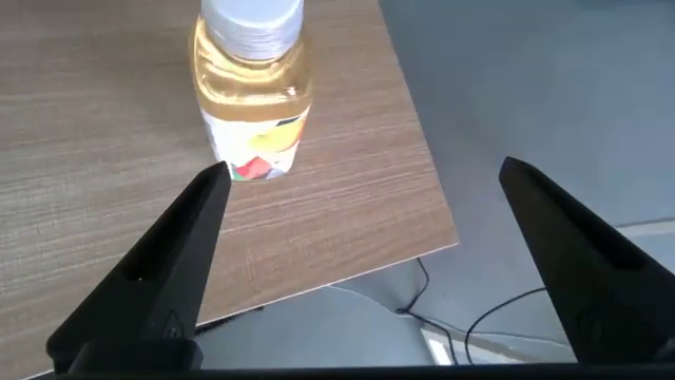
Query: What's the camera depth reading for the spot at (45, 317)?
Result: The camera's distance to the spot at (45, 317) comes out to 21.7 cm.
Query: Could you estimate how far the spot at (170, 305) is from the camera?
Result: The range from the camera to the spot at (170, 305) is 7.5 cm.
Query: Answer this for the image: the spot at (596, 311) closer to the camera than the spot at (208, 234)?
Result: yes
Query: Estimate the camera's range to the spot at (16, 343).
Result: The spot at (16, 343) appears at a camera distance of 21.0 cm.
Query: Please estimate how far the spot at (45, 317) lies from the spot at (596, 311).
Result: Taking depth into account, the spot at (45, 317) and the spot at (596, 311) are 28.8 cm apart.
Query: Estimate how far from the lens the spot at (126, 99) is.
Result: From where the picture was taken, the spot at (126, 99) is about 26.3 cm away.
